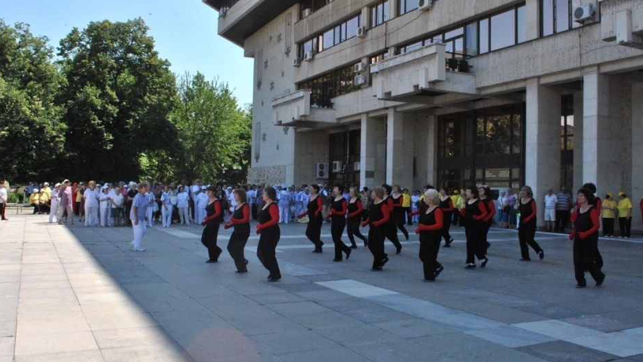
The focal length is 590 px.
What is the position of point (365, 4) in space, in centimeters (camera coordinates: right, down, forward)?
(225, -913, 3020)

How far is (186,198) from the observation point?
22730 mm

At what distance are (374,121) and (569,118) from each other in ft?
33.9

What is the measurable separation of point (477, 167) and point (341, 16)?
1149 cm

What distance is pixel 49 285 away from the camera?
8.82 metres

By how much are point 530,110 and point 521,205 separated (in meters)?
10.4

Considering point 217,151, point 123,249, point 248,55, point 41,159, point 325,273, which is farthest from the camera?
point 217,151

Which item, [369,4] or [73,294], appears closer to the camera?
[73,294]

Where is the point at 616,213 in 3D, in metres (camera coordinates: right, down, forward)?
(9.59, 1.07, 19.25)

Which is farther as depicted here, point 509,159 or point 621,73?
point 509,159

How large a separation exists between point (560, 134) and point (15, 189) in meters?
44.5

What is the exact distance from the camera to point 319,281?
9.82 metres

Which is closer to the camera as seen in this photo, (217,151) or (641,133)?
(641,133)

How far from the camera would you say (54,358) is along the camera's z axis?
5.18 meters

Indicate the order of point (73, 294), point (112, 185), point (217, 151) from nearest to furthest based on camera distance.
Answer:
point (73, 294) < point (112, 185) < point (217, 151)

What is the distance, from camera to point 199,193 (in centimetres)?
2344

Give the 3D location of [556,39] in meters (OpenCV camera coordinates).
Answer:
(8.21, -4.96, 20.61)

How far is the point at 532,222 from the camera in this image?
491 inches

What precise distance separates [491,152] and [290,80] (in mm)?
15582

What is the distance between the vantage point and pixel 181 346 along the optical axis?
5.64 m

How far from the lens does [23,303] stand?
7.45m

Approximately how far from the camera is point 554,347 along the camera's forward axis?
593 centimetres

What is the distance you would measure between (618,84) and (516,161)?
5692 mm
